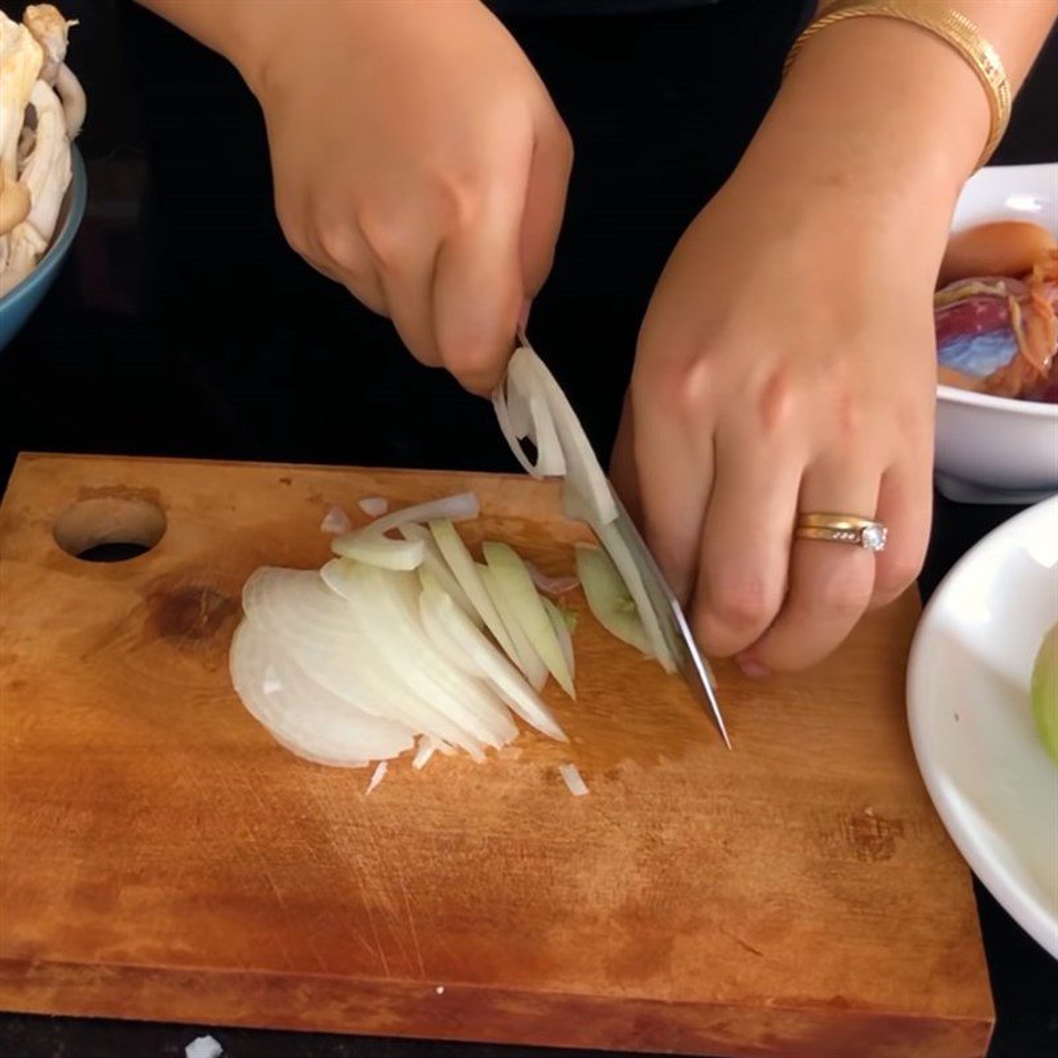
How long is the gold ring @ [843, 530] in reality? Tell me briefly.

Best guess, 2.0cm.

